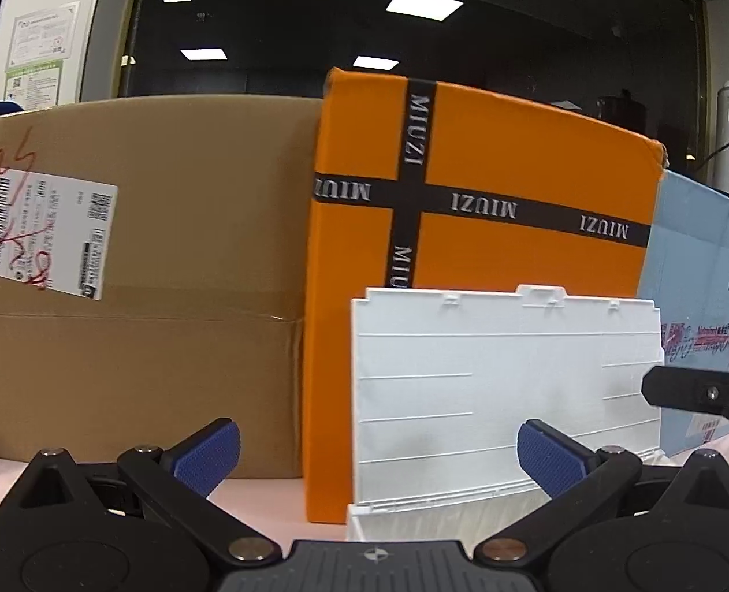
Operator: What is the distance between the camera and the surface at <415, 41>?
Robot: It's 347.6 cm away.
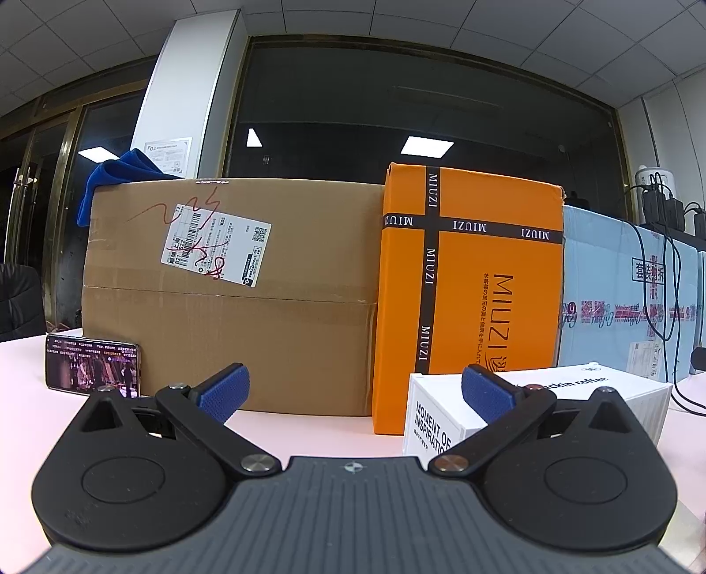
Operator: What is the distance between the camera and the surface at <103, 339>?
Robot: It's 34.9 cm away.
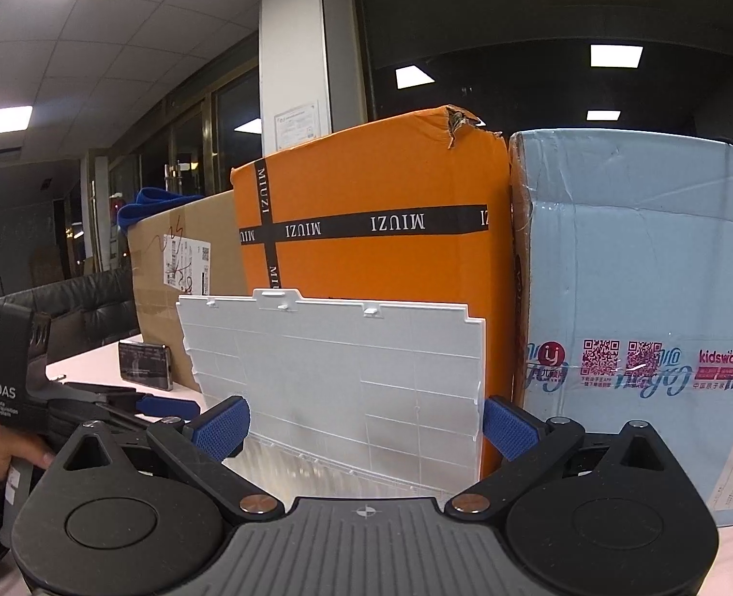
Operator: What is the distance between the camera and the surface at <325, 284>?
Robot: It's 24.5 cm away.
